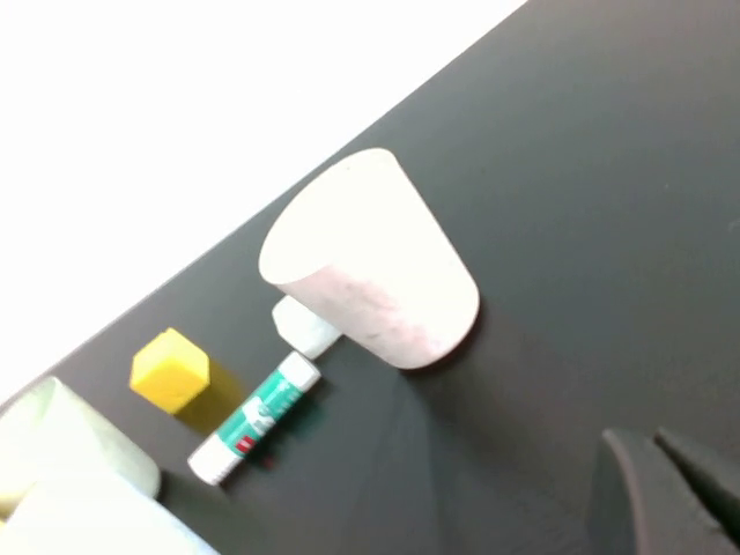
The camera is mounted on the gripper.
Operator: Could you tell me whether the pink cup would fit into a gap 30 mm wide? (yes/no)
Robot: no
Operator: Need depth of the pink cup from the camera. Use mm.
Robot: approximately 254 mm
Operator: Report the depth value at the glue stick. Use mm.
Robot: approximately 342 mm
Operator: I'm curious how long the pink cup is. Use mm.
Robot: approximately 96 mm
